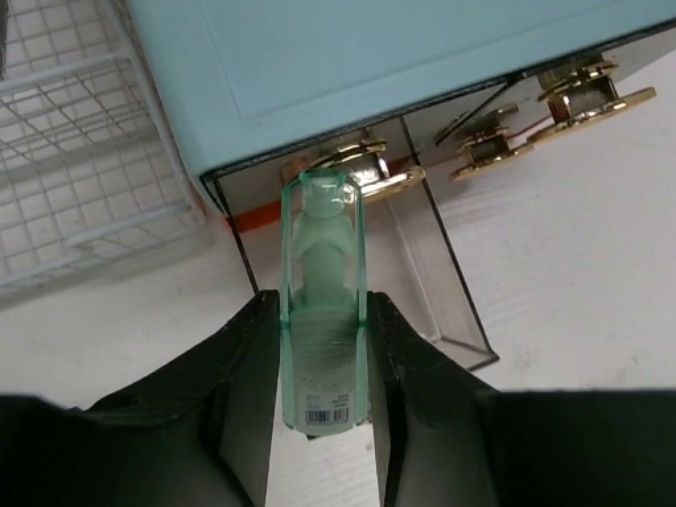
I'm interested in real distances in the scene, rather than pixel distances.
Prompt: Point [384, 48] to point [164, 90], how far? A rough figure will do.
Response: 5 centimeters

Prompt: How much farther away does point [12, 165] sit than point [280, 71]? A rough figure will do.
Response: 13 centimeters

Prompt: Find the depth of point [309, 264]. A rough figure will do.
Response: 14 centimeters

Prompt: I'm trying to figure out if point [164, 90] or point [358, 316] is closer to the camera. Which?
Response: Point [164, 90]

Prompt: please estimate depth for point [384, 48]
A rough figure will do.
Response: 12 centimeters

